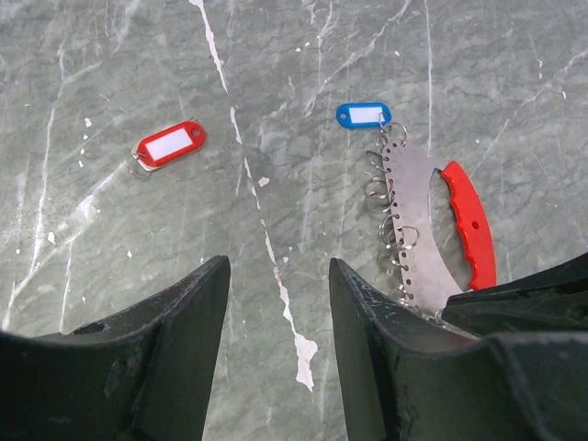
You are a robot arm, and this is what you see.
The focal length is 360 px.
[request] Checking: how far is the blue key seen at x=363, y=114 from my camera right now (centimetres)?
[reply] Around 29.9 cm
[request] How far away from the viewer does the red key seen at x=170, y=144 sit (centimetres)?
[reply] Around 25.4 cm
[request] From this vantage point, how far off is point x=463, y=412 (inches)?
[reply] Around 1.5 in
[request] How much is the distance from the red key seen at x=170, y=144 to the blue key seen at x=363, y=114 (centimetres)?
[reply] Around 15.6 cm
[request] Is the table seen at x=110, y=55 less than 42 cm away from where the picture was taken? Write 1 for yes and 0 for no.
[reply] 1
